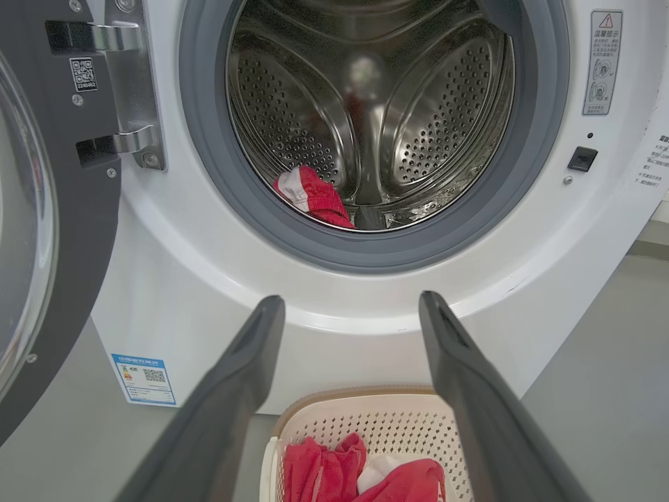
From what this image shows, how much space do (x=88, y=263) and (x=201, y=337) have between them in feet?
0.564

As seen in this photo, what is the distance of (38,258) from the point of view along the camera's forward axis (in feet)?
0.738

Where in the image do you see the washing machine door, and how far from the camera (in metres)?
[80, 230], 0.251 metres

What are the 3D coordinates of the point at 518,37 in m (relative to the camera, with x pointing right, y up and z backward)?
(0.154, 0.178, -0.264)

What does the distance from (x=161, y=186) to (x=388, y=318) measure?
278mm

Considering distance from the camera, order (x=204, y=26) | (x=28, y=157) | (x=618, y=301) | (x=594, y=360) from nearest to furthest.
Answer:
(x=28, y=157) → (x=204, y=26) → (x=594, y=360) → (x=618, y=301)

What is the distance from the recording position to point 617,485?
477 millimetres

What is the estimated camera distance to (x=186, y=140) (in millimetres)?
300

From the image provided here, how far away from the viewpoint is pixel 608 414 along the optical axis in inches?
23.00

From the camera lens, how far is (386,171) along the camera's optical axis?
64.1cm

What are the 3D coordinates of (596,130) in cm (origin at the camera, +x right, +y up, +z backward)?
(23.4, 10.8, -27.9)

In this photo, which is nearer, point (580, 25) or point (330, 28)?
point (580, 25)

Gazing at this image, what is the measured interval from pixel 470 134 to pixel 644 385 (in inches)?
25.32

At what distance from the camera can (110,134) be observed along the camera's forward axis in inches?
9.94

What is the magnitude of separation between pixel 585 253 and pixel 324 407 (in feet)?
1.146

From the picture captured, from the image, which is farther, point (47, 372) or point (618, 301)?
point (618, 301)

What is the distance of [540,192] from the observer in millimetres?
316

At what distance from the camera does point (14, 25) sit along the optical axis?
0.566ft
